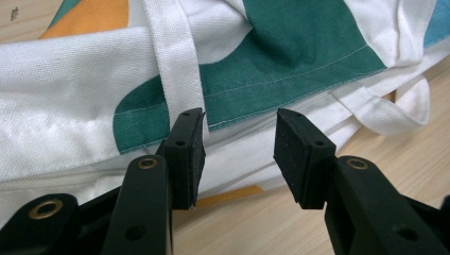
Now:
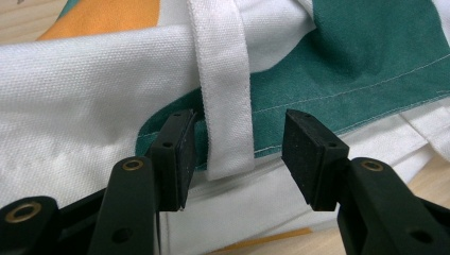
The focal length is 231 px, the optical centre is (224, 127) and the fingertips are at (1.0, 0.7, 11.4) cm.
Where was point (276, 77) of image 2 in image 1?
[226, 67]
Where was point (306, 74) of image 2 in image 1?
[251, 65]
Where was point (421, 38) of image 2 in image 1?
[343, 34]
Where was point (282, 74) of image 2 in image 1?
[231, 65]
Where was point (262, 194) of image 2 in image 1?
[220, 161]
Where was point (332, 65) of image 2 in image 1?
[273, 57]
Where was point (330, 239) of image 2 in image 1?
[281, 198]
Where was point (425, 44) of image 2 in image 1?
[346, 38]
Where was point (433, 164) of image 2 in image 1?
[363, 134]
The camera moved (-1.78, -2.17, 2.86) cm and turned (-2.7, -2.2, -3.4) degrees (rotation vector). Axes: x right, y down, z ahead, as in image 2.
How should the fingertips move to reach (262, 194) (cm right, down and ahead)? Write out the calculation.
In image 1: (220, 161)
Lens distortion: small
Without the rotation = (220, 161) rotated by (2.7, 2.2, 3.4) degrees = (227, 150)
Disparity in y = 150 − 194 = -44 px
Pixels from centre = 150 − 127 = 23 px
Depth = (focal length × move down − pixels from centre × move ahead) ÷ disparity = (231 × (-2.17) − 23 × 2.86) ÷ (-44) = (-501.27 − 65.78) ÷ (-44) = -567.05 ÷ (-44) = 12.9 cm
Right of the camera = (x − centre x) × depth ÷ focal length = (262 − 224) × 12.9 ÷ 231 = 2.1 cm
Down from the camera = (y − centre y) × depth ÷ focal length = (194 − 127) × 12.9 ÷ 231 = 3.7 cm
Offset = (right, down, depth) − fingertips = (2.1, 3.7, 12.9) − (1.0, 0.7, 11.4) = (1.1, 3.0, 1.5) cm
Between the fingers? no
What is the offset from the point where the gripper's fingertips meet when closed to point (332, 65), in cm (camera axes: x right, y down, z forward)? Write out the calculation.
In image 1: (273, 57)
Lens distortion: small
Without the rotation = (273, 57) rotated by (2.7, 2.2, 3.4) degrees = (288, 48)
Disparity in x = 288 − 332 = -44 px
Pixels from centre = 288 − 224 = 64 px
Depth = (focal length × move right − pixels from centre × move ahead) ÷ disparity = (231 × (-1.78) − 64 × 2.86) ÷ (-44) = (-411.18 − 183.04) ÷ (-44) = -594.22 ÷ (-44) = 13.5 cm
Right of the camera = (x − centre x) × depth ÷ focal length = (332 − 224) × 13.5 ÷ 231 = 6.3 cm
Down from the camera = (y − centre y) × depth ÷ focal length = (65 − 127) × 13.5 ÷ 231 = -3.6 cm
Offset = (right, down, depth) − fingertips = (6.3, -3.6, 13.5) − (1.0, 0.7, 11.4) = (5.3, -4.3, 2.1) cm
Between the fingers? no
